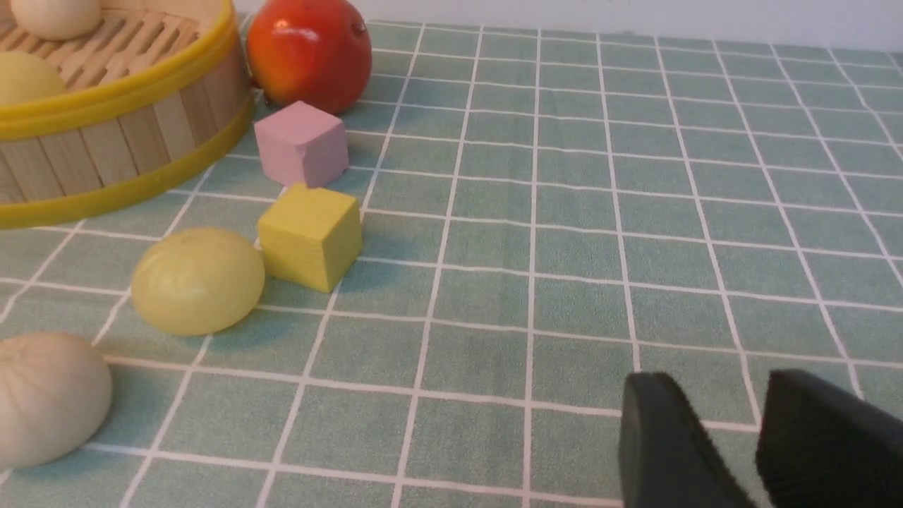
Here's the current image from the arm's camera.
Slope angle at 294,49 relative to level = 67 degrees
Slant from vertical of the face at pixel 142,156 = 2 degrees
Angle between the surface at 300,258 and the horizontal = 89 degrees
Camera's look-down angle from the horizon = 43 degrees
